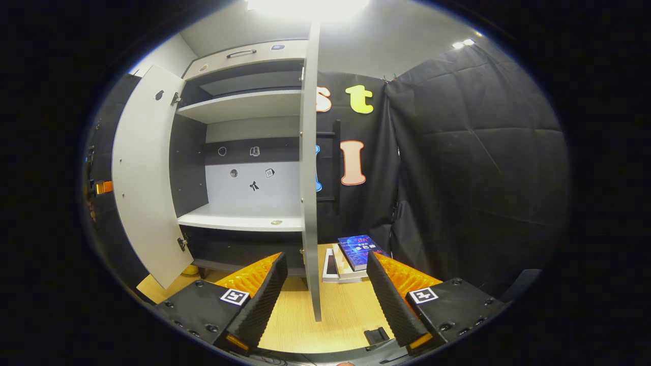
What's the spatial distance between pixel 328,236 and pixel 412,208, in inches? Round it. Tell me briefly.

~24 in

does pixel 217,199 sit further than 10 in away from the lens

Yes.

If I'm looking through this camera, how far away is pixel 412,208, in inches? Round it. Tell me briefly.

About 39 in.

